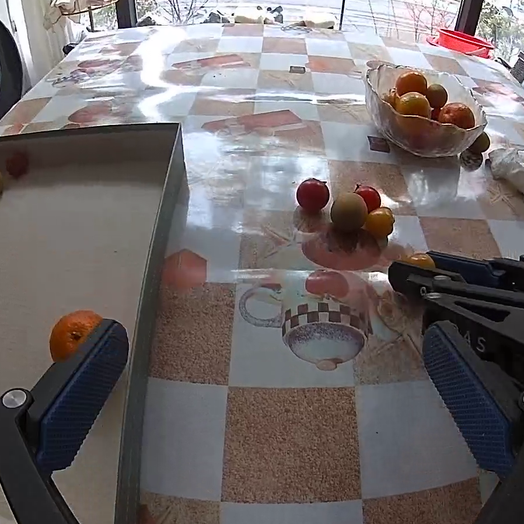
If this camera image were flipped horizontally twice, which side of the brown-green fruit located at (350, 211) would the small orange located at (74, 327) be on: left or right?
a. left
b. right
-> a.
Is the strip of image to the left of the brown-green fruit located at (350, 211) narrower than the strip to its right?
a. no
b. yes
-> a.
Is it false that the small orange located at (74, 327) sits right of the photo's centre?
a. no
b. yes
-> b.
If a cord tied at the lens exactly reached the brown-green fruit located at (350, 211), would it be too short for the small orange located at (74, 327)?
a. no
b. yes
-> a.
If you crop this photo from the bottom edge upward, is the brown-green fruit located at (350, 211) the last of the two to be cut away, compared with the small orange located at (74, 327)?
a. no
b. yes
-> b.
